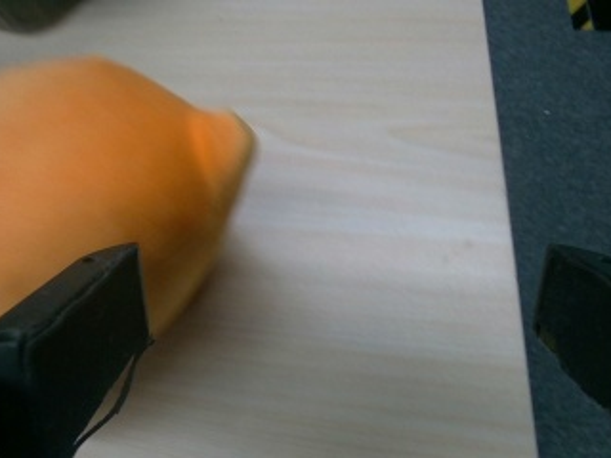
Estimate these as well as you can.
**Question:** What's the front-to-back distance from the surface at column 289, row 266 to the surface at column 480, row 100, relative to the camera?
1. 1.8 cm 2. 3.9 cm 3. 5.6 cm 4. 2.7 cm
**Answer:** 2. 3.9 cm

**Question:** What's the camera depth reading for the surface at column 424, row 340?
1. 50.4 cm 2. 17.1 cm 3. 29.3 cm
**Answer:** 2. 17.1 cm

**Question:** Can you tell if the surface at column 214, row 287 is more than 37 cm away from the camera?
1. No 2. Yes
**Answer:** 1. No

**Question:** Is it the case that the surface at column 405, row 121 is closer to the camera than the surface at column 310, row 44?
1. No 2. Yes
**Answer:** 2. Yes

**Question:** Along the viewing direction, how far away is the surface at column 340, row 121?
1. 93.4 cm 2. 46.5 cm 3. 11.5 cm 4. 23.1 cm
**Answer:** 4. 23.1 cm

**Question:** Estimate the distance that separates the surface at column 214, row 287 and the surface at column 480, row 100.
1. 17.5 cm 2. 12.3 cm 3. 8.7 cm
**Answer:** 1. 17.5 cm

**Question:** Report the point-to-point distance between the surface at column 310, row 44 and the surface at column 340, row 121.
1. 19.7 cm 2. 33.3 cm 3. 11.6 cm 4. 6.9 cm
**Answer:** 4. 6.9 cm

